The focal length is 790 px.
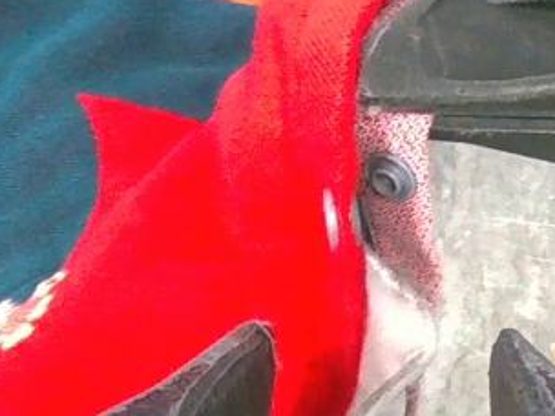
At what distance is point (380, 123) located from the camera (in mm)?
156

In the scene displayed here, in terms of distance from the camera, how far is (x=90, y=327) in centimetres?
17.5

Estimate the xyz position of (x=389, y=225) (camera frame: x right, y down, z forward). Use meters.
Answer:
(0.024, 0.004, 0.164)

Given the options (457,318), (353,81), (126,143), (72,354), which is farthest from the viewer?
(457,318)

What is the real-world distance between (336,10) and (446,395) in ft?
0.99

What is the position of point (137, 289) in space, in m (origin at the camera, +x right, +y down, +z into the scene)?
(-0.029, 0.017, 0.174)

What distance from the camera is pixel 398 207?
0.16 m

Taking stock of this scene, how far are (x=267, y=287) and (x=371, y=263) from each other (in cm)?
2.2

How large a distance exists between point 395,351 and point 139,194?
67 mm

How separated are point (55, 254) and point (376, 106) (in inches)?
4.03

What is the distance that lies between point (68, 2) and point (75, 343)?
14.1cm

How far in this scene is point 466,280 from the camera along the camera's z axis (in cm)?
44.5

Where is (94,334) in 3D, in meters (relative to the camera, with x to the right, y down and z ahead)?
(-0.038, 0.027, 0.174)

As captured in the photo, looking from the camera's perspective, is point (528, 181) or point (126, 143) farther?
point (528, 181)

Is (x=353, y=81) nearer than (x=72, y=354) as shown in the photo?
Yes

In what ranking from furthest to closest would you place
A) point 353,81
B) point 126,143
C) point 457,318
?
point 457,318 → point 126,143 → point 353,81

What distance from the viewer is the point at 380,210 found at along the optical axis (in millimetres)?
163

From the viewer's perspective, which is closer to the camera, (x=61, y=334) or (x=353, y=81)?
(x=353, y=81)

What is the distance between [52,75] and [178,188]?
0.09 metres

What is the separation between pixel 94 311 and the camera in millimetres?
175

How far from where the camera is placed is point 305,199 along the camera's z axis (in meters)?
0.16

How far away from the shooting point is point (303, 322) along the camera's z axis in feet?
0.53

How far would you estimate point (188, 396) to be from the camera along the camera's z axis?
0.11m
